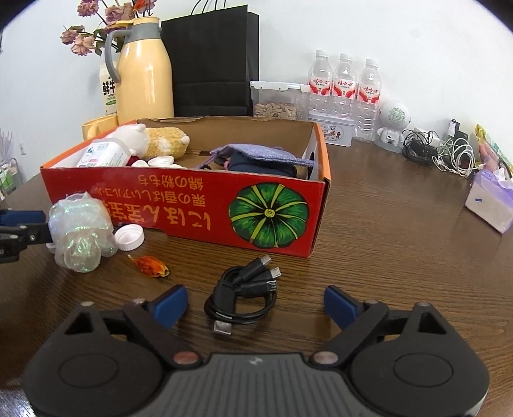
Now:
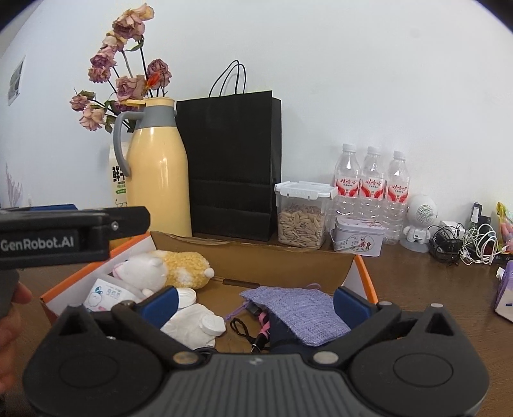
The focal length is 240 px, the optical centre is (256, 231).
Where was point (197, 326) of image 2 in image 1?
hidden
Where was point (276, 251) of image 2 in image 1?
[243, 120]
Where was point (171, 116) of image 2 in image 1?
[156, 31]
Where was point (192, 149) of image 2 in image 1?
[176, 59]
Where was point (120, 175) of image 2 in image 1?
[110, 88]
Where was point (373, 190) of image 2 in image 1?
[345, 90]
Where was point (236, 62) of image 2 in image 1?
out of view
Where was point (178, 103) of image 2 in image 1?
[163, 22]
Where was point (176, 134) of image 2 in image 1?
[161, 45]
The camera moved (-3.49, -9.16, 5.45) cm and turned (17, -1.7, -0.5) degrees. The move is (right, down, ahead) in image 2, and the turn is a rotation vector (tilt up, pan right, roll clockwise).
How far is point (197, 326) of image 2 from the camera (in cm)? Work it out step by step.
In image 1: hidden, so can't triangulate
Depth by eye ~ 25.2 cm
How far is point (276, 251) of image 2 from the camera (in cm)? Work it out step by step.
In image 1: (243, 120)
Lens distortion: too large to triangulate
Depth by eye ~ 32.9 cm
